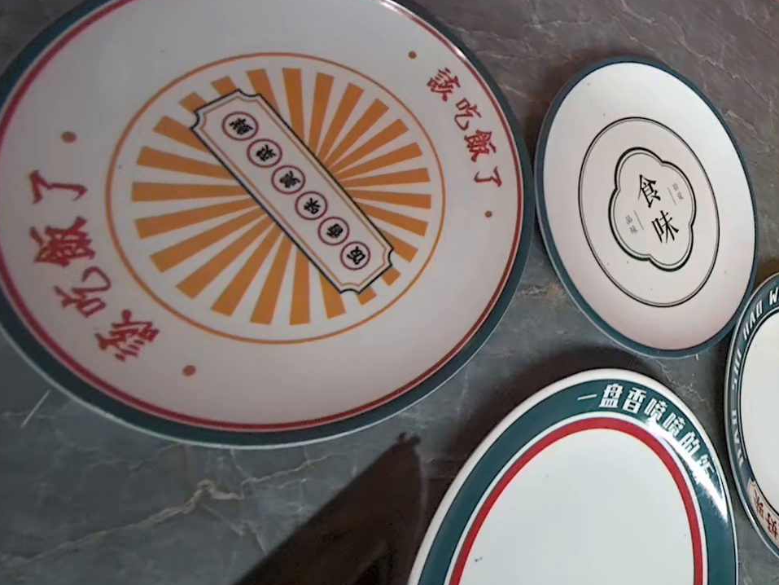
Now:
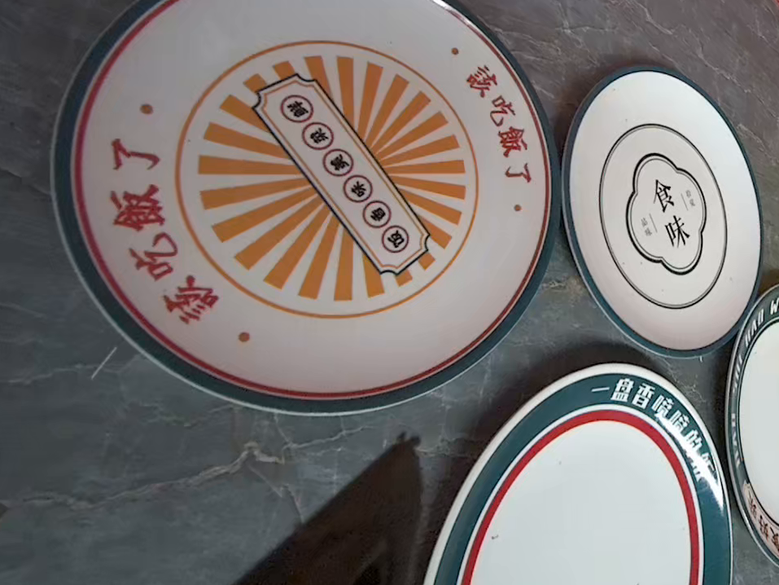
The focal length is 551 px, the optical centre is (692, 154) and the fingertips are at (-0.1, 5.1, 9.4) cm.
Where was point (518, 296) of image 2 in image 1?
[493, 305]
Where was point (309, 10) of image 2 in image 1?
[249, 22]
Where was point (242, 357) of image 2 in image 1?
[187, 392]
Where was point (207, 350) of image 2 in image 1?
[148, 388]
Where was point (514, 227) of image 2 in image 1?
[485, 234]
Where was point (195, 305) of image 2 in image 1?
[132, 340]
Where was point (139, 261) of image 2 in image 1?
[66, 299]
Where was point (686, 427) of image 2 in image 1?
[682, 429]
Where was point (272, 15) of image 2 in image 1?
[207, 29]
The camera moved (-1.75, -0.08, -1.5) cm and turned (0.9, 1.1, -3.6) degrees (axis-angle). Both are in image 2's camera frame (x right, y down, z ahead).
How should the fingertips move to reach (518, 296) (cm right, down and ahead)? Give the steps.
In image 1: (493, 305)
Lens distortion: small
Corrected for the turn = (493, 305) rotated by (-0.9, -1.1, 3.6) degrees = (471, 302)
Disparity in x = 471 - 518 = -47 px
Pixels from centre = 471 - 692 = -221 px
Depth = (focal length × move right - pixels from centre × move ahead) / disparity = (551 × (-1.75) - (-221) × (-1.5)) / (-47) = (-964.25 - 331.5) / (-47) = -1295.75 / (-47) = 27.6 cm
Right of the camera ≈ -8.7 cm
Down from the camera ≈ 6.6 cm
Offset = (right, down, depth) - fingertips = (-8.7, 6.6, 27.6) - (-0.1, 5.1, 9.4) = (-8.6, 1.5, 18.2) cm
Between the fingers? no
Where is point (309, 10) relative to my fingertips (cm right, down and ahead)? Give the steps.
In image 1: (249, 22)
Lens distortion: small
Corrected for the turn = (249, 22) rotated by (-0.9, -1.1, 3.6) degrees = (242, 1)
Disparity in x = 242 - 309 = -67 px
Pixels from centre = 242 - 692 = -450 px
Depth = (focal length × move right - pixels from centre × move ahead) / disparity = (551 × (-1.75) - (-450) × (-1.5)) / (-67) = (-964.25 - 675) / (-67) = -1639.25 / (-67) = 24.5 cm
Right of the camera ≈ -17.1 cm
Down from the camera ≈ -6.0 cm
Offset = (right, down, depth) - fingertips = (-17.1, -6.0, 24.5) - (-0.1, 5.1, 9.4) = (-17.0, -11.1, 15.1) cm
Between the fingers? no
